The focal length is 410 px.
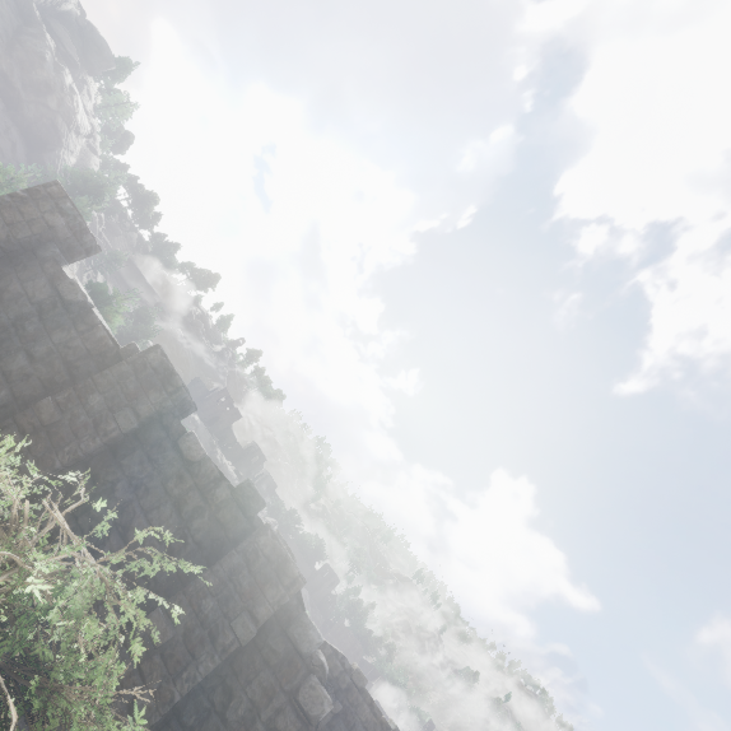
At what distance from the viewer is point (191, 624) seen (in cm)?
691

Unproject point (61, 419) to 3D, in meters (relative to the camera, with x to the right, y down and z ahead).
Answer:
(-5.55, 0.97, 7.64)

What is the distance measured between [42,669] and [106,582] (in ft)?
1.33

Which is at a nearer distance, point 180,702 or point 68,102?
point 180,702

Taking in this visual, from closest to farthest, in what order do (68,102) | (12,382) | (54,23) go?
(12,382) → (68,102) → (54,23)

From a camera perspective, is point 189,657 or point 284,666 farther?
point 284,666

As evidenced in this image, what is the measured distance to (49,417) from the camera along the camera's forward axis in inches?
299

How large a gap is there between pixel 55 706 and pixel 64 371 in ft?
26.0

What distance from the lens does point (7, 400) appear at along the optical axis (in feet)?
26.0

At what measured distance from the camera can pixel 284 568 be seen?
24.6ft

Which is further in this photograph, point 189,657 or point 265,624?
point 265,624

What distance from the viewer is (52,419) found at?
760 cm

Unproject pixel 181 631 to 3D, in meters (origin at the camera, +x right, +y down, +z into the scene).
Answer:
(-2.99, 4.29, 6.85)

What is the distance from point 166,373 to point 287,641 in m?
5.49

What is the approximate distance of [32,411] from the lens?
7.59 metres

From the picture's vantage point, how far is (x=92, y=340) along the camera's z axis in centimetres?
870

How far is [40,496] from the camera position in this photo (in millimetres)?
7470

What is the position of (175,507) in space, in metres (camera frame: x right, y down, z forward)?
(-3.57, 2.65, 7.84)

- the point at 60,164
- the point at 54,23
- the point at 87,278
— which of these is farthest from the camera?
the point at 87,278

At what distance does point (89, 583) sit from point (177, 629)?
5.85 m

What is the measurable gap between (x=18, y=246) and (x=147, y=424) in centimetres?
498

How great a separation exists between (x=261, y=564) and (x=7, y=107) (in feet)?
206

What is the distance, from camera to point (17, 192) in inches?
364
